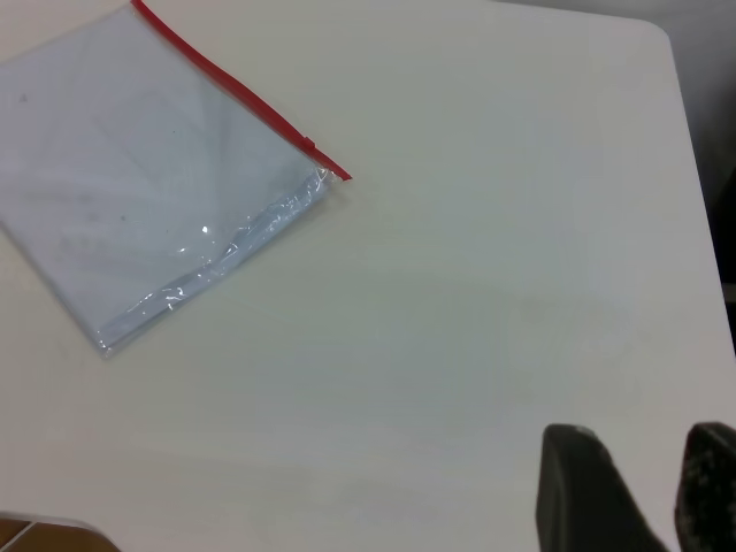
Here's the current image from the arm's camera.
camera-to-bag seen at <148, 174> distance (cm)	58.2
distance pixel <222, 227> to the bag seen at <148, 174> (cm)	8.3
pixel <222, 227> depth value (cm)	55.8
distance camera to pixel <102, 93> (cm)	62.7
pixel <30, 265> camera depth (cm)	53.2
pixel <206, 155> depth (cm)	59.5
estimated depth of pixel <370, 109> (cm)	63.3
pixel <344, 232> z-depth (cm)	56.1
